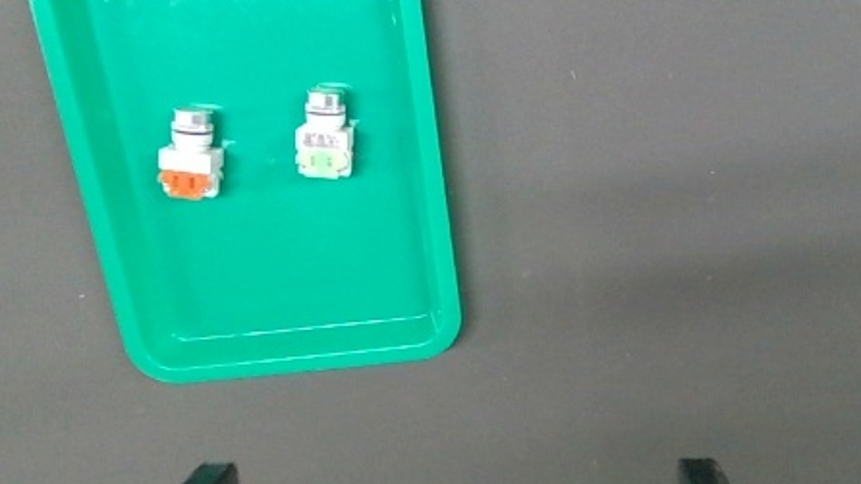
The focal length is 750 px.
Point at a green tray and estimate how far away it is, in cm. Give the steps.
Location: (296, 272)
Opposite edges: (75, 171), (435, 124)
Size in pixels = sqrt((435 - 75)**2 + (171 - 124)**2) = 363 px
True size ~ 26.5 cm
Distance from the camera = focal length * true size / size in pixels = 750 * 26.5 / 363 = 54.8 cm
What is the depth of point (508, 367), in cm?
62.3
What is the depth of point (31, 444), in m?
0.635
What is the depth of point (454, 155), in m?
0.569
